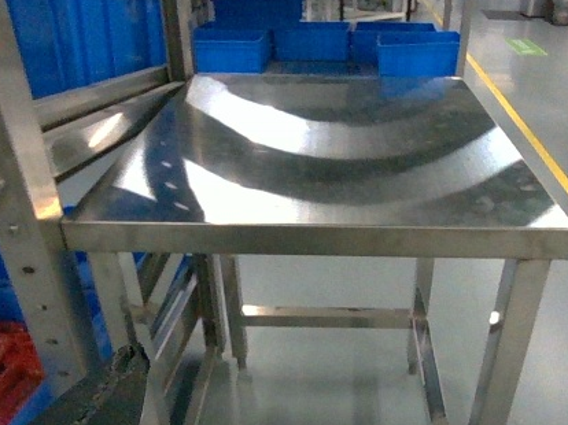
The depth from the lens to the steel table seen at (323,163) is 73.4 centimetres.
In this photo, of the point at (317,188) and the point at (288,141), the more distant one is the point at (288,141).
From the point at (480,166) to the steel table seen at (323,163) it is 20.4 centimetres.
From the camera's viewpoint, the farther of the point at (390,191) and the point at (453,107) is the point at (453,107).
